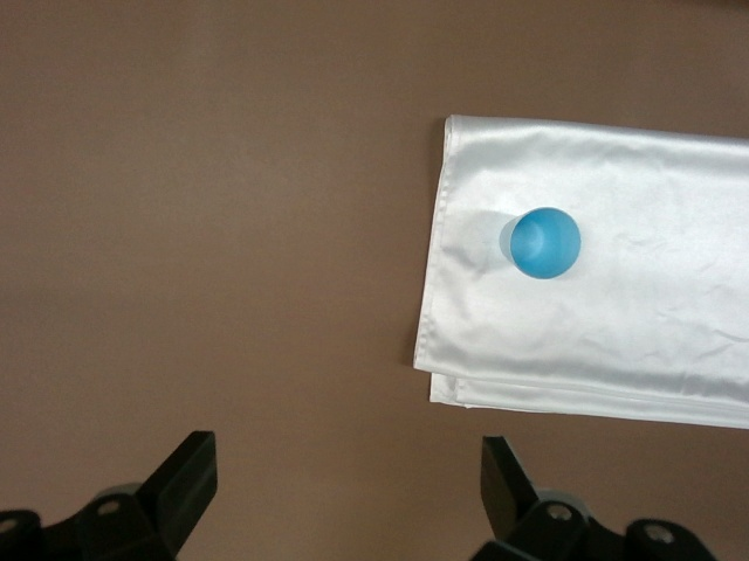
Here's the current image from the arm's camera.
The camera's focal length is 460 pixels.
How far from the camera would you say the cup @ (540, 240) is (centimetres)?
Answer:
It's roughly 46.9 cm from the lens.
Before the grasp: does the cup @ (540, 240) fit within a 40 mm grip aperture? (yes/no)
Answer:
No
